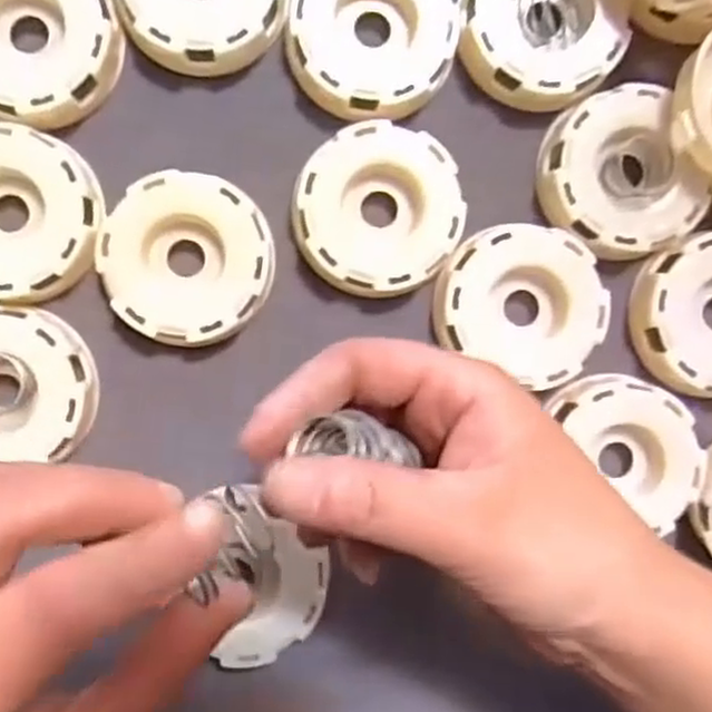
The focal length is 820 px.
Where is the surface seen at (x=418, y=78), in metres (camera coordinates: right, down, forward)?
(0.024, -0.107, 0.314)

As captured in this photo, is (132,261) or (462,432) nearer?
(462,432)

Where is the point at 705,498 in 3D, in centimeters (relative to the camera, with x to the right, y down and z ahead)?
(13.8, 5.6, 32.8)

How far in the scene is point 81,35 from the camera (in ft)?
0.988

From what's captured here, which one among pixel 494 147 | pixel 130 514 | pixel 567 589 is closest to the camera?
pixel 130 514

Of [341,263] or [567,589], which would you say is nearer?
[567,589]

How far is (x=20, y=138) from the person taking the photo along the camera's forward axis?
30.4 centimetres

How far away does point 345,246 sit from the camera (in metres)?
0.315

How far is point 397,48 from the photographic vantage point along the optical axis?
0.318m

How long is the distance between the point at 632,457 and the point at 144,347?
0.670 feet

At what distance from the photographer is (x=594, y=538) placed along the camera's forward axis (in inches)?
8.32

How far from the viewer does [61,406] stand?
1.008 feet

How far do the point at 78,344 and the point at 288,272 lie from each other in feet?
0.289

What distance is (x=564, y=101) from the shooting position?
322mm

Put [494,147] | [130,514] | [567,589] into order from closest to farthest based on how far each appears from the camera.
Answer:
[130,514]
[567,589]
[494,147]

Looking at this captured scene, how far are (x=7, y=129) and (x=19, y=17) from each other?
0.046m

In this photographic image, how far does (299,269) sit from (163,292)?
5.5 cm

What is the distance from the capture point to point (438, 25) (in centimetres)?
31.3

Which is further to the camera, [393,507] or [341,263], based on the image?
[341,263]

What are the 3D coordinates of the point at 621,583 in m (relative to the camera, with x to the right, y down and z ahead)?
(0.067, 0.058, 0.210)

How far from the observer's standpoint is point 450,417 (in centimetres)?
22.0

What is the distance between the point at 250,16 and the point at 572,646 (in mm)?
245

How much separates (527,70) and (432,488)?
0.192m
